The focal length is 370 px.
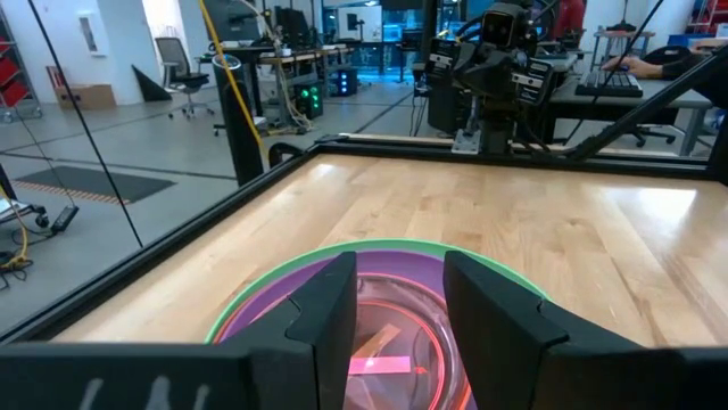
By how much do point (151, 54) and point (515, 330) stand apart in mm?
7397

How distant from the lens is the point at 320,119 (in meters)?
5.281

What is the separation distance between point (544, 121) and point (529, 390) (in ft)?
3.709

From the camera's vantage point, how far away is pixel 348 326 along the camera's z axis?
3.41 inches

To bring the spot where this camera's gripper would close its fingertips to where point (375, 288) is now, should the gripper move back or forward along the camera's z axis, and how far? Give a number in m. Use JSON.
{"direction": "forward", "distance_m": 0.188}

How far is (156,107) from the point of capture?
6.043 m

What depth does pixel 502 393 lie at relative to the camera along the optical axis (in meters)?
0.071

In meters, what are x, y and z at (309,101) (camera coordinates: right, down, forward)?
(-0.814, -1.530, 5.261)

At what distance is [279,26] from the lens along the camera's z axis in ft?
15.381

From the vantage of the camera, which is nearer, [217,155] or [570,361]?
[570,361]

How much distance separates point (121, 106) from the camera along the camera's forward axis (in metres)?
6.146

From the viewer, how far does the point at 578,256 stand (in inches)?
16.38

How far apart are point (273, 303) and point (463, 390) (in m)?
0.150

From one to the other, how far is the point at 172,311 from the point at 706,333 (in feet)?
1.547

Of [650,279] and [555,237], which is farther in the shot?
[555,237]

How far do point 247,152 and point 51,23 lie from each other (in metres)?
6.116

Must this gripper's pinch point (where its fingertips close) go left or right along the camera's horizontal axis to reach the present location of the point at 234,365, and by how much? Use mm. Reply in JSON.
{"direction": "left", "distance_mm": 23}

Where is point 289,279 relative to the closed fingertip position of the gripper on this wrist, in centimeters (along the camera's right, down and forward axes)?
(-7.5, 4.0, 19.7)

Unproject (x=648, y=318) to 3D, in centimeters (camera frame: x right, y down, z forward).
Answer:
(25.0, 9.7, 32.3)

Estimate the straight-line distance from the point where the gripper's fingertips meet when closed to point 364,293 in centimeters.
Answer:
19.4

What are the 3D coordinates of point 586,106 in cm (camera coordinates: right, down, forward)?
(60.6, -28.3, 100.8)

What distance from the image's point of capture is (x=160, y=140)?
4.585 meters

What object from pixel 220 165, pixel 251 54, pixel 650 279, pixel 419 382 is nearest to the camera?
pixel 419 382

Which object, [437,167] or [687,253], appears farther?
[437,167]

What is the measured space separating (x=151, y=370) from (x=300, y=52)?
208.17 inches

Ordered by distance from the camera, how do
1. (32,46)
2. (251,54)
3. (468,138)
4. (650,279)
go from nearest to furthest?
(650,279) → (468,138) → (251,54) → (32,46)

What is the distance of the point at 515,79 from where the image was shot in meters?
0.520
